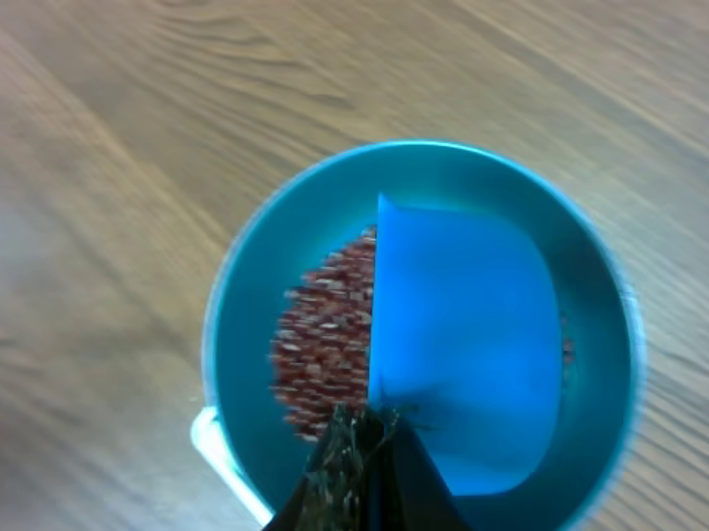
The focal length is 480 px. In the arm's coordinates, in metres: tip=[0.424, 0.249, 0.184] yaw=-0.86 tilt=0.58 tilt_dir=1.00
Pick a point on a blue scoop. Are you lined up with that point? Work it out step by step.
Blue scoop: pixel (467, 326)
Where the gripper would land: (442, 362)
Offset right in the image ≈ 0.017 m
Offset up in the image ≈ 0.023 m
Image right, in the arm's axes = (cos(yaw), sin(yaw)) = (cos(-0.86), sin(-0.86)) = (0.652, -0.758)
Image up, in the arm's axes = (-sin(yaw), cos(yaw)) = (0.758, 0.652)
Move = offset right × image right + offset up × image up = 0.017 × (0.652, -0.758) + 0.023 × (0.758, 0.652) = (0.029, 0.002) m
Goal = tip + move = (0.424, 0.249) + (0.029, 0.002) = (0.453, 0.251) m
Length of the move = √(0.029² + 0.002²) = 0.029 m
Lined up (within 0.02 m)? 0.029 ≥ 0.02, so no
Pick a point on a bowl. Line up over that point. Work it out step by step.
Bowl: pixel (432, 174)
Where the gripper would land: (442, 362)
Offset right in the image ≈ 0.001 m
Offset up in the image ≈ 0.087 m
Image right, in the arm's axes = (cos(yaw), sin(yaw)) = (cos(-0.86), sin(-0.86)) = (0.652, -0.758)
Image up, in the arm's axes = (-sin(yaw), cos(yaw)) = (0.758, 0.652)
Move = offset right × image right + offset up × image up = 0.001 × (0.652, -0.758) + 0.087 × (0.758, 0.652) = (0.067, 0.056) m
Goal = tip + move = (0.424, 0.249) + (0.067, 0.056) = (0.491, 0.305) m
Length of the move = √(0.067² + 0.056²) = 0.087 m
Lined up to begin with (within 0.02 m)? 0.087 ≥ 0.02, so no
